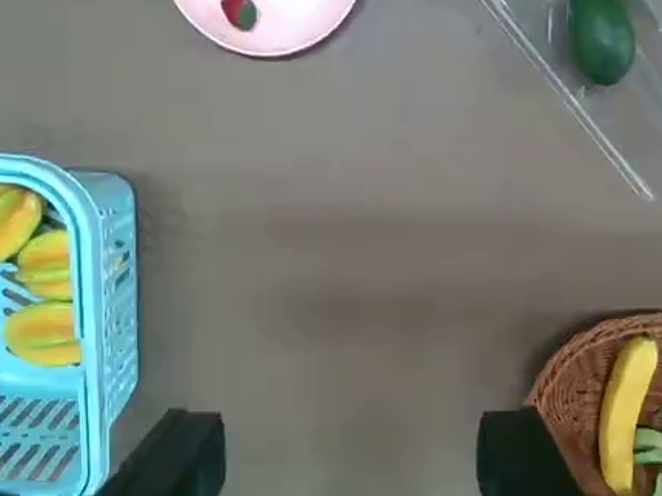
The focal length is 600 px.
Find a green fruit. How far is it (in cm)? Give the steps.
Location: (599, 26)
Edge pixels: (570, 35), (631, 28)
Span in the image = √((631 − 570)² + (35 − 28)²) = 61 px
Physical span ≈ 5.3 cm
Distance = focal length × physical span ÷ span in the image = 600 × 5.3 ÷ 61 = 52.1 cm
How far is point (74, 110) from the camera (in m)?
0.610
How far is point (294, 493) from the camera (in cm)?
72.5
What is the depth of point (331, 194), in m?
0.640
